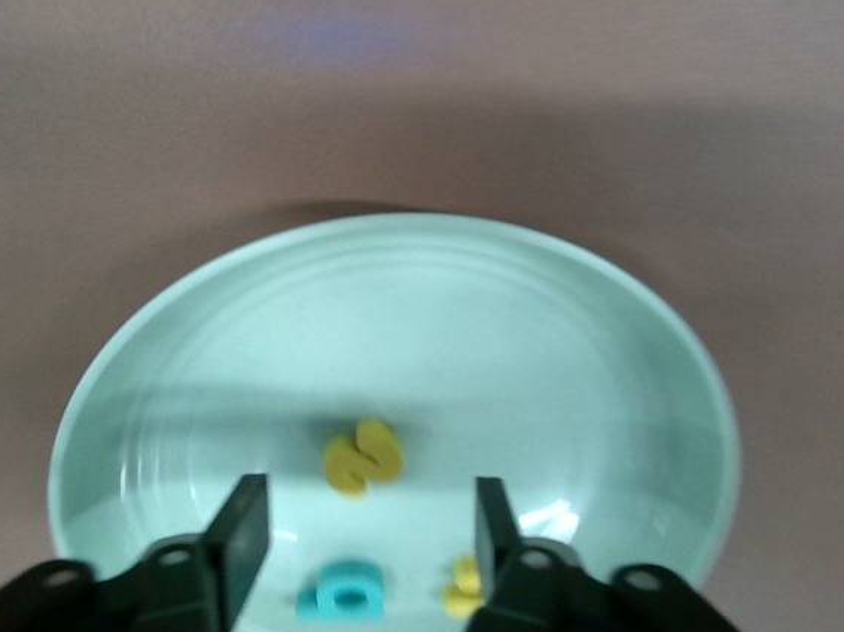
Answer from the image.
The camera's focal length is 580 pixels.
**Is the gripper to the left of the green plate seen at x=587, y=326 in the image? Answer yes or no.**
yes

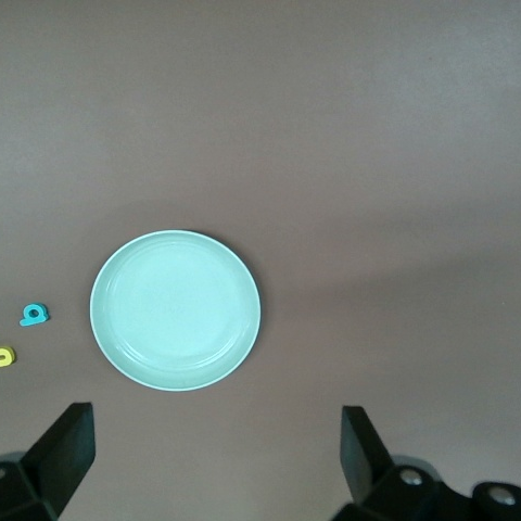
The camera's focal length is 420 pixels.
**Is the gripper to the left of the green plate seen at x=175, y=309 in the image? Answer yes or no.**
no

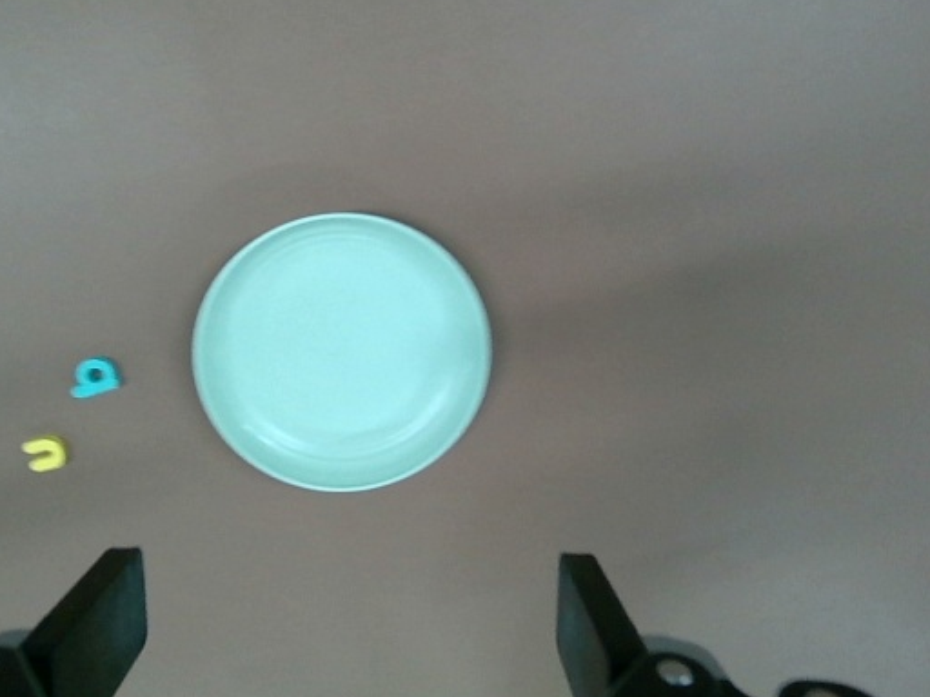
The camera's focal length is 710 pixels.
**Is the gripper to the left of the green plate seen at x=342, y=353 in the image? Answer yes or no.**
no

